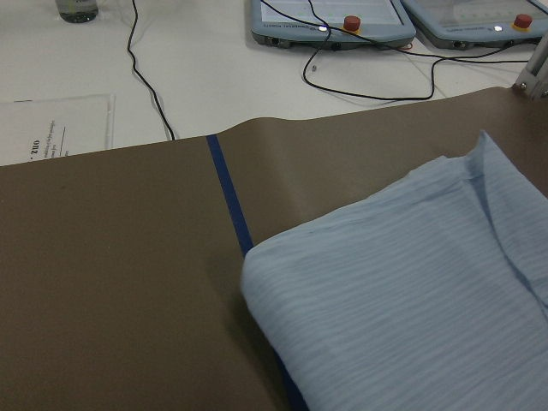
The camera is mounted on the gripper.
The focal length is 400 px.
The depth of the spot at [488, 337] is 0.271 metres.
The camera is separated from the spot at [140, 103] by 0.585 metres.
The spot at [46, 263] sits 0.288 metres from the camera.
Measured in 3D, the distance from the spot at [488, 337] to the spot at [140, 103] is 0.524 metres.
